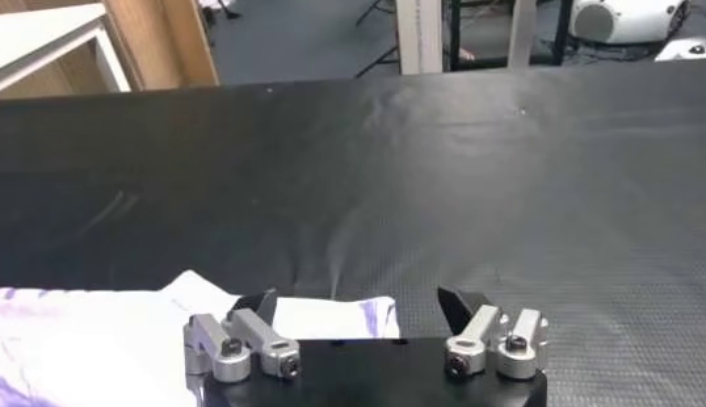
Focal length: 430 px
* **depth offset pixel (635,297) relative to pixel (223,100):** -27 centimeters
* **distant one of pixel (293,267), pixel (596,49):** Pixel (596,49)
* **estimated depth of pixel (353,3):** 370 centimeters
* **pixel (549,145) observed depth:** 37 centimeters
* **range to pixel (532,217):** 31 centimeters
